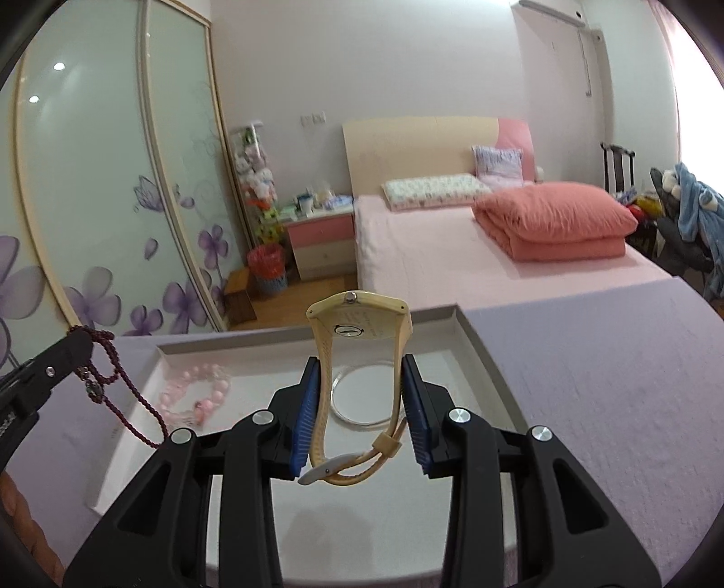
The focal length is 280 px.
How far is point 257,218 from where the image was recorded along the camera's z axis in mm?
1957

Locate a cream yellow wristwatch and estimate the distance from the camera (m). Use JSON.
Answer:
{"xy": [357, 316], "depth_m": 0.124}

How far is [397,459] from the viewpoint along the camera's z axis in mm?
168

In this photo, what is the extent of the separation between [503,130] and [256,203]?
1.960 m

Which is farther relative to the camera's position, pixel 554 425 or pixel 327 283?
pixel 327 283

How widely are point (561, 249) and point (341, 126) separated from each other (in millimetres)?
1636

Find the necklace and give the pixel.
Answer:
(118, 388)

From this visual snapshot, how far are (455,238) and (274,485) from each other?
122.4 centimetres

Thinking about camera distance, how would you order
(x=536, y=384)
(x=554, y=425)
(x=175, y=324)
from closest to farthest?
1. (x=554, y=425)
2. (x=536, y=384)
3. (x=175, y=324)

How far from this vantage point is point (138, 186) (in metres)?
0.906

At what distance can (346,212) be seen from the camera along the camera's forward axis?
1747 millimetres

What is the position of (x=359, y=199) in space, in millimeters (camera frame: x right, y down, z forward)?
(-18, -671, 1918)

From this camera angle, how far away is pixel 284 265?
6.247 ft

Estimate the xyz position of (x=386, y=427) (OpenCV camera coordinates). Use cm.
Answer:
(1.8, 10.0, 19.2)

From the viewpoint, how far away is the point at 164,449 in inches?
2.11

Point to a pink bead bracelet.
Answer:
(192,396)

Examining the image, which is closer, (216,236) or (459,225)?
(459,225)

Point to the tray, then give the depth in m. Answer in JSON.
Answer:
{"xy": [479, 357], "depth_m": 0.198}

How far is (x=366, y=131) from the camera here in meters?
1.735

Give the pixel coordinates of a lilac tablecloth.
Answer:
(610, 385)

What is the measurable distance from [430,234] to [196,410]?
1236 mm

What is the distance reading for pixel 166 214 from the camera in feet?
3.729
